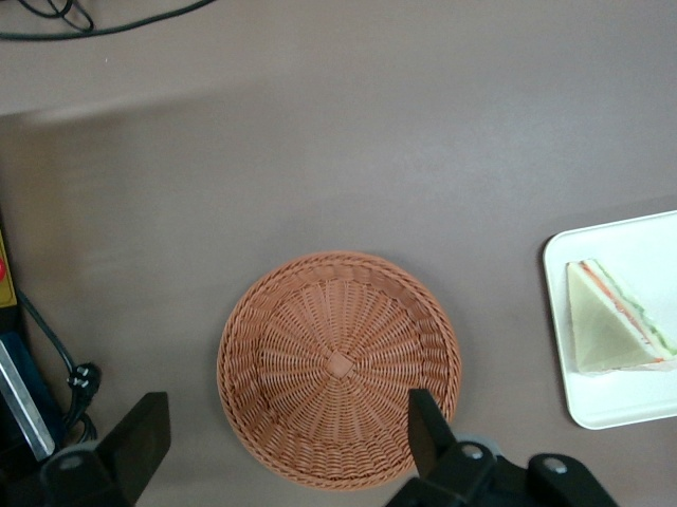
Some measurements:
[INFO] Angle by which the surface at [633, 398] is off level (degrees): 1°
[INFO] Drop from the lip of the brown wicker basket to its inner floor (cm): 4.6 cm
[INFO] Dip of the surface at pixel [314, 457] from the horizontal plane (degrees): 58°
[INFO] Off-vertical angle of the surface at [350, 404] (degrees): 85°
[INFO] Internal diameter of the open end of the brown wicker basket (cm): 27.2 cm
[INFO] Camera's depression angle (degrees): 88°
